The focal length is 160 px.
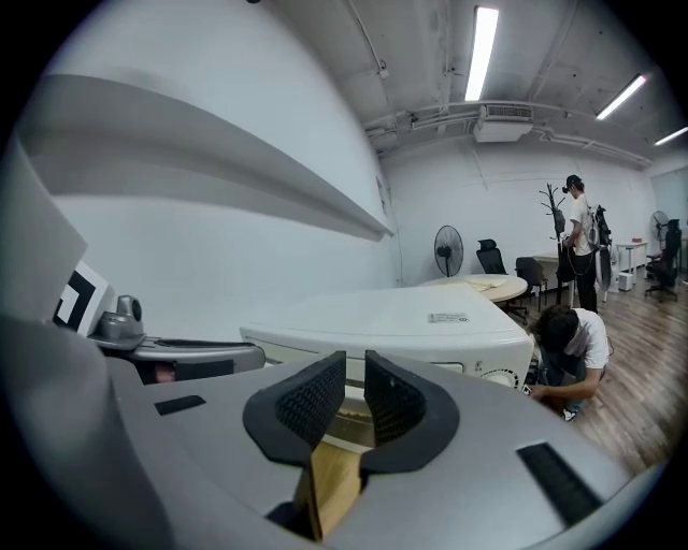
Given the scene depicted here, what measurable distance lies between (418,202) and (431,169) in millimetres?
674

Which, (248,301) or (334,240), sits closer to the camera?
(248,301)

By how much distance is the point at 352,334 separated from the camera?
0.622ft

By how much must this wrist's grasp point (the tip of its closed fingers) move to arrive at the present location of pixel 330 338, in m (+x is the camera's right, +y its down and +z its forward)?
(-0.016, 0.026, 0.079)

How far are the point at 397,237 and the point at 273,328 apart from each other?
278.2 cm

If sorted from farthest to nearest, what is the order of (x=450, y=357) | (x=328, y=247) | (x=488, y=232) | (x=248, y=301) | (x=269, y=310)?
(x=488, y=232) > (x=328, y=247) > (x=269, y=310) > (x=248, y=301) > (x=450, y=357)

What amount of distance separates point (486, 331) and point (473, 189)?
3.122 metres

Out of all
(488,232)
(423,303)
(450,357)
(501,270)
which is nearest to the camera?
(450,357)

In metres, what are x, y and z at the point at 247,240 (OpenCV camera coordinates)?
(-0.329, -0.107, 0.470)

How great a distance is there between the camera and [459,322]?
165mm

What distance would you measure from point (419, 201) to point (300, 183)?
2.530 metres

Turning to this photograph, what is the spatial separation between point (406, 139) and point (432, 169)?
69.8cm

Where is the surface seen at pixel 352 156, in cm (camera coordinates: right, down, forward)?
(2.0, -92.0, 111.7)

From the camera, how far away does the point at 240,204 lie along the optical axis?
445mm

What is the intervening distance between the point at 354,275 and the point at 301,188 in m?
0.752

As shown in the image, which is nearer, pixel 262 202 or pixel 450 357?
pixel 450 357

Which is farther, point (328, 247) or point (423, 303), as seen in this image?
point (328, 247)

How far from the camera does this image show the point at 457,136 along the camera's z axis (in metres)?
2.083

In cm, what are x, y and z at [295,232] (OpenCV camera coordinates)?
(-24.1, -18.0, 68.8)

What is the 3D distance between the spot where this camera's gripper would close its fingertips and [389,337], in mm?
81

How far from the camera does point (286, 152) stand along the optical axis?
16.99 inches

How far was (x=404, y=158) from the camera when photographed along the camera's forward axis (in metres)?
2.561

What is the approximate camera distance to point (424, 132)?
210.3 centimetres

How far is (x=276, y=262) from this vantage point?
22.85 inches

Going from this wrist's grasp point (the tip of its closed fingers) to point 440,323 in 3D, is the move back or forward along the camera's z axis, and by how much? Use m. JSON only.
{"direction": "forward", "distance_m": 0.067}

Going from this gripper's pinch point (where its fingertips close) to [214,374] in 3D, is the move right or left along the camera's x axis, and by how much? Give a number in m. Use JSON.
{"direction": "left", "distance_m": 0.082}

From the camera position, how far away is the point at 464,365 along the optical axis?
0.119 m
